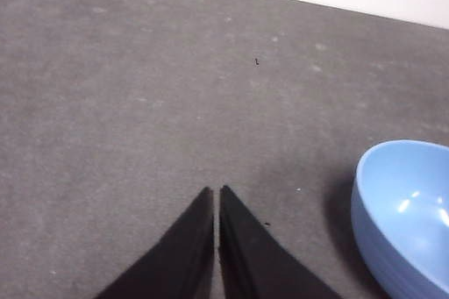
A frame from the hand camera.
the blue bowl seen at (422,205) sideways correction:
149 millimeters right
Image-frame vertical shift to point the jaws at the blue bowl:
Down
